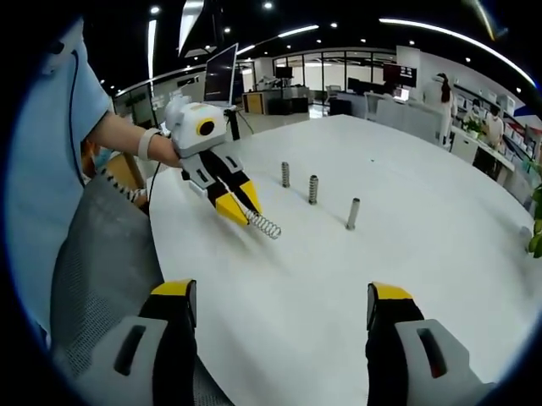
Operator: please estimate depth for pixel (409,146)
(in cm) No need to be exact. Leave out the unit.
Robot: 60
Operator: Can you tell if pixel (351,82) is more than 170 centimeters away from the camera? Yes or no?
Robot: Yes.
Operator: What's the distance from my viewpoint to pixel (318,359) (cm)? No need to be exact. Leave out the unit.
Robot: 14
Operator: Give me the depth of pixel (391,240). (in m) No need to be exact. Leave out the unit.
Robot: 0.25
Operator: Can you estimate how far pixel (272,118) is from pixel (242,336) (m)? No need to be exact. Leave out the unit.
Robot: 4.63
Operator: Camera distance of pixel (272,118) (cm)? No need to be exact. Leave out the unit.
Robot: 414
